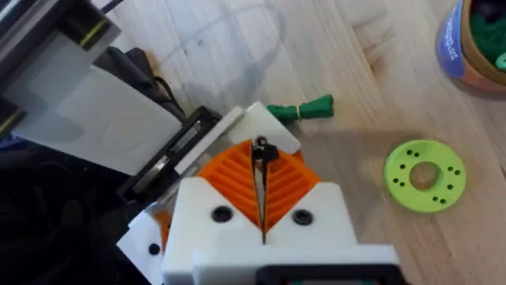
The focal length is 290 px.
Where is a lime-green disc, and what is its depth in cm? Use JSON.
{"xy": [431, 200], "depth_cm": 34.7}
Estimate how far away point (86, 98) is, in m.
0.17
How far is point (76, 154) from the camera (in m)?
0.18
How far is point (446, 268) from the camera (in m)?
0.36
